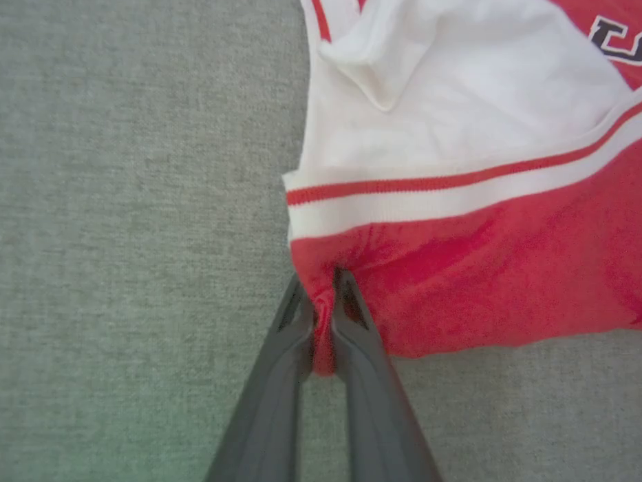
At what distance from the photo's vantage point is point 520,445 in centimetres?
11.3

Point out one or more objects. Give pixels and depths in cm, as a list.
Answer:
- white sleeve (482,93): 11.5 cm

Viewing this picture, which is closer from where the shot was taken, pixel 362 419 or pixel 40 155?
pixel 362 419

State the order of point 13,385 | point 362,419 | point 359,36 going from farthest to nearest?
point 359,36 → point 13,385 → point 362,419

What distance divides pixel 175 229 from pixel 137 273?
0.050 feet

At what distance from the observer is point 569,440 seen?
118mm

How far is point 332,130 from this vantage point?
106mm

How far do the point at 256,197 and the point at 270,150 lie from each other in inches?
0.66

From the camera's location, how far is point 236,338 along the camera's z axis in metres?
0.097

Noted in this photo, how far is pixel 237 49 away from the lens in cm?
11.6

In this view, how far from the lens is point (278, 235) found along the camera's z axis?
0.341 ft

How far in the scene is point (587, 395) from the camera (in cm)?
12.1

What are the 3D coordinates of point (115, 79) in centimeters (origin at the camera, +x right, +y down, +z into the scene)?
(-6.4, -5.0, 10.6)

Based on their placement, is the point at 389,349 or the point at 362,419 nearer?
the point at 362,419

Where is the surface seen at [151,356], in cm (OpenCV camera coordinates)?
(-4.5, 3.1, 9.3)

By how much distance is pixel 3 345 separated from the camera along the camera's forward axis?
0.087 m

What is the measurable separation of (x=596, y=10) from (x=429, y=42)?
0.410ft

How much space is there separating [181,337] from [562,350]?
0.422ft
